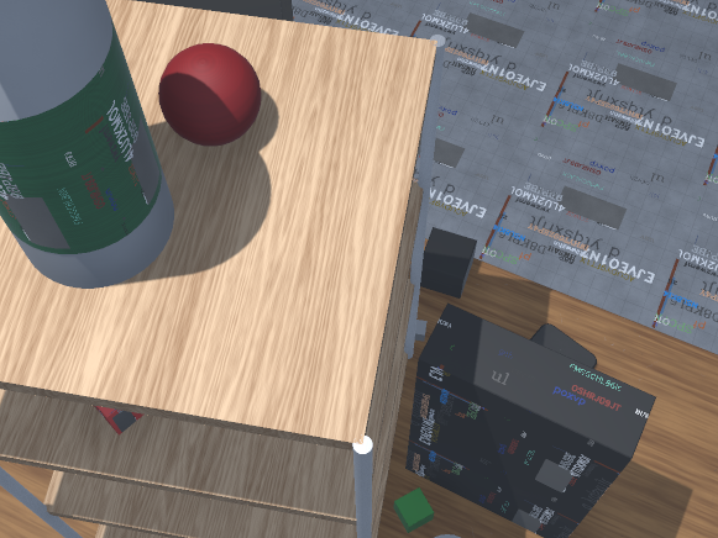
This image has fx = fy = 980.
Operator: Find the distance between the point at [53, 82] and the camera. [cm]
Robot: 39.7 cm.
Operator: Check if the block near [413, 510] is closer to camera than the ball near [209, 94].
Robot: No.
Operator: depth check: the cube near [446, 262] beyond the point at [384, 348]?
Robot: Yes.
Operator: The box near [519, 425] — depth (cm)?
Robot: 76.8 cm.
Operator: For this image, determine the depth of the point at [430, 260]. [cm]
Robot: 107.5 cm.
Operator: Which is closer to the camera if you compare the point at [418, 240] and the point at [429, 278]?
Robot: The point at [418, 240].
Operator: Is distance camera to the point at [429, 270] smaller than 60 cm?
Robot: No.
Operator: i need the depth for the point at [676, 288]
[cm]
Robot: 207.1 cm.
